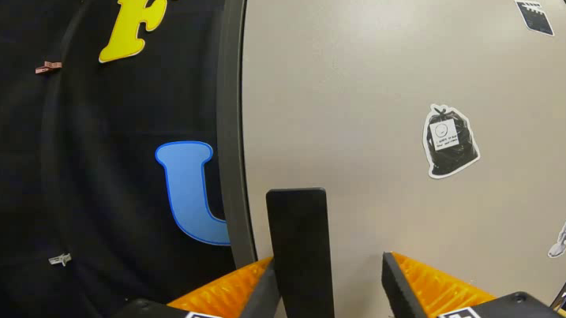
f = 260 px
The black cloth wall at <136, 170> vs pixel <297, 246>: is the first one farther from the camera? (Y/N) Y.
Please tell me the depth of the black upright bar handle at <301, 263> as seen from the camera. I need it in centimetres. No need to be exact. Around 13 centimetres.
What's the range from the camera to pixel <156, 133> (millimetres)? 612 millimetres or so.
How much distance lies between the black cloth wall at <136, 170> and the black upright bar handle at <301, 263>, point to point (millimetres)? It comes to 622 millimetres.
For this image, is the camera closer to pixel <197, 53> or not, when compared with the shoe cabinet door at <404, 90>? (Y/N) N.
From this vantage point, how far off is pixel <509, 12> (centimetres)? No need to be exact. 12 centimetres.
